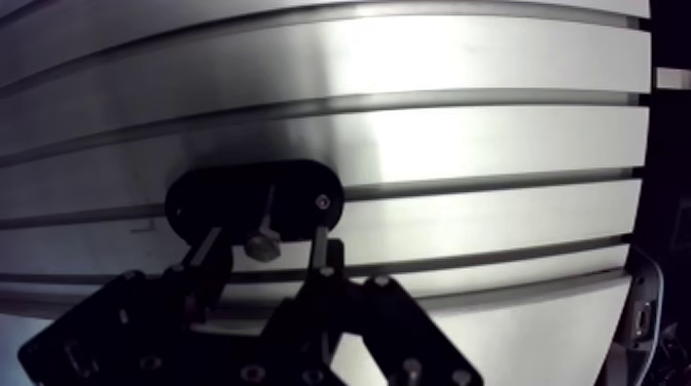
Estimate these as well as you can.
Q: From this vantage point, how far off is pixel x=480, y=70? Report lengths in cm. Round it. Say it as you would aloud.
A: nineteen centimetres
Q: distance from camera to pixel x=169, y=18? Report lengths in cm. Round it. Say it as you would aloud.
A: eighteen centimetres
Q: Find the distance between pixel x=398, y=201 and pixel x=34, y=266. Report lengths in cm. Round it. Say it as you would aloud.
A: twenty-nine centimetres
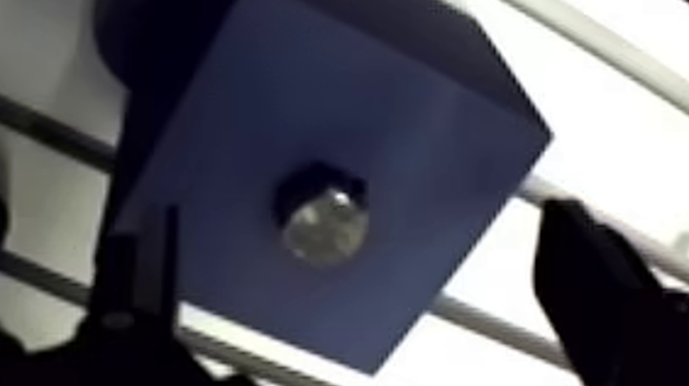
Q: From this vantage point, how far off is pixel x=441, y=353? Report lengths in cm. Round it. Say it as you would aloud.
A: thirty-two centimetres
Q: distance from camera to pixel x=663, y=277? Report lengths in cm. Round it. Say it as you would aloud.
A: thirty-one centimetres
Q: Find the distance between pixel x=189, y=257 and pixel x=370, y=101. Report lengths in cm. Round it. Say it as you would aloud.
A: five centimetres
